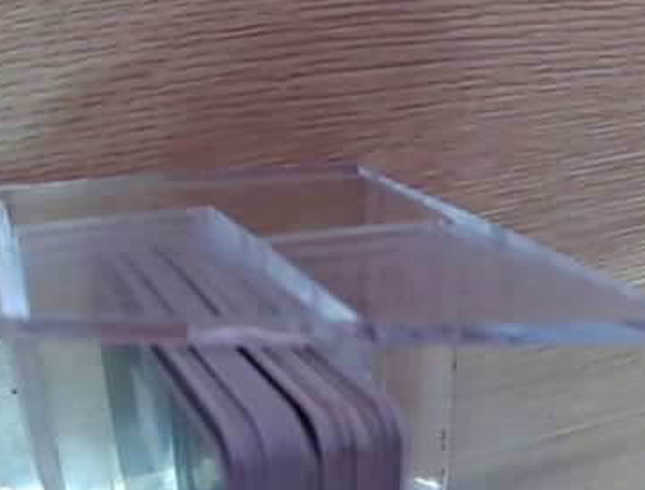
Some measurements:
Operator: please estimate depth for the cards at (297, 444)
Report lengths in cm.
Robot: 6.0
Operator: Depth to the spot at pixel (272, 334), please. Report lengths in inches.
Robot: 2.8
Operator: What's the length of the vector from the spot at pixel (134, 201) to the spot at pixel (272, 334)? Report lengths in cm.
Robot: 5.5
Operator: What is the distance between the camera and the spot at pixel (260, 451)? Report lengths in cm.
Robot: 5.9
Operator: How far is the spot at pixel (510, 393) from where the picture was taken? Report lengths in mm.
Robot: 136
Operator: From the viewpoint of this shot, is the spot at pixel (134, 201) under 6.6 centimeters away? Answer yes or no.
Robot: no
